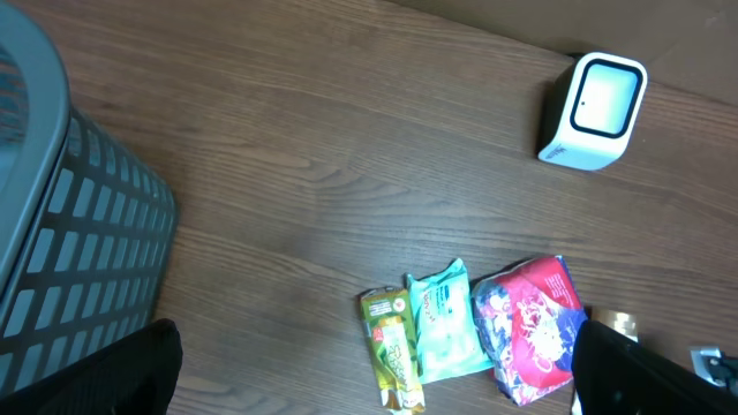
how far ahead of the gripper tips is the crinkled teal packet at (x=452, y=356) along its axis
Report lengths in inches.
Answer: 9.5 inches.
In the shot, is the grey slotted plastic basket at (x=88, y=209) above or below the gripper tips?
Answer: Above.
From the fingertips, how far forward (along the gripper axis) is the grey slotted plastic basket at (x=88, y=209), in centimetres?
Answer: 15.3 centimetres.
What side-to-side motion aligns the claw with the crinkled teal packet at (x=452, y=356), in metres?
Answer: Right: 0.095 metres.
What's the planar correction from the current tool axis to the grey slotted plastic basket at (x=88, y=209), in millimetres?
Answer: Left: 190 millimetres, down: 38 millimetres.
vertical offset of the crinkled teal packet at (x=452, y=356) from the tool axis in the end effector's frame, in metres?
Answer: Down: 0.271 metres.
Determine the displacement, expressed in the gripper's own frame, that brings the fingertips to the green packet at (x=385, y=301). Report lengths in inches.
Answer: Right: 0.7 inches, down: 8.1 inches, forward: 10.3 inches.
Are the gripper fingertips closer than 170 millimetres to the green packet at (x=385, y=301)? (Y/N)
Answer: N.
